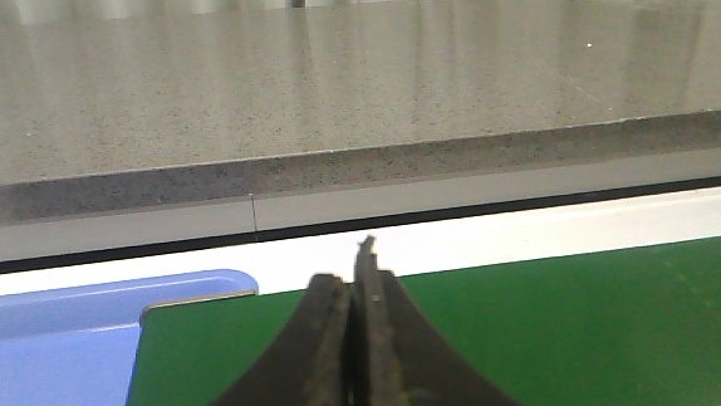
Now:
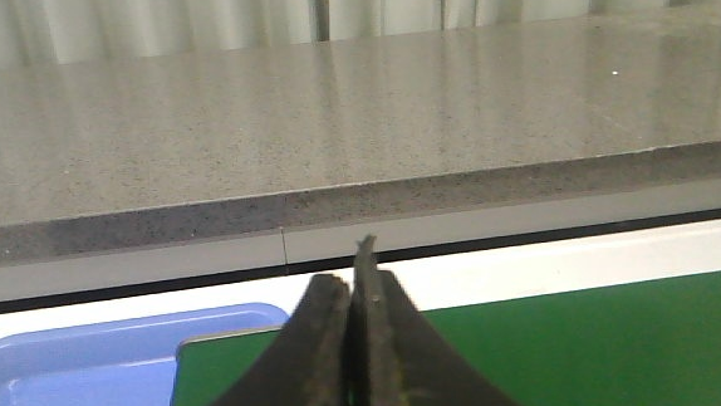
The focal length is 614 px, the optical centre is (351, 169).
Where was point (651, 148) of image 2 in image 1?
[621, 120]
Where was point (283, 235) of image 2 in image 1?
[253, 202]
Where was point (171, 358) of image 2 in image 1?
[135, 324]
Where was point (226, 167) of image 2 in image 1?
[195, 133]
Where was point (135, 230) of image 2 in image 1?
[99, 195]
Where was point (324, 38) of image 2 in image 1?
[299, 4]
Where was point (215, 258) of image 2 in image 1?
[182, 224]
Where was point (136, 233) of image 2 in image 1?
[100, 197]
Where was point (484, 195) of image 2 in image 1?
[455, 164]
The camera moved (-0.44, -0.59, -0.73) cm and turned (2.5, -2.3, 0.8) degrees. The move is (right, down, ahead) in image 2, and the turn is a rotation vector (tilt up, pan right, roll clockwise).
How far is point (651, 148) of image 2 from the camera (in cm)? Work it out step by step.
Match in image 1: (621, 120)
Lens distortion: small
With the camera's turn undone = (621, 120) rotated by (-2.5, 2.3, -0.8) degrees = (650, 142)
Parallax in y = 142 - 148 = -6 px, too small to triangulate
Estimated depth ≈ 61.3 cm
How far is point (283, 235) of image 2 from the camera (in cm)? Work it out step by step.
Match in image 1: (253, 202)
Lens distortion: small
With the camera's turn undone = (253, 202) rotated by (-2.5, 2.3, -0.8) degrees = (279, 230)
Parallax in y = 230 - 235 = -5 px, too small to triangulate
Estimated depth ≈ 61.8 cm
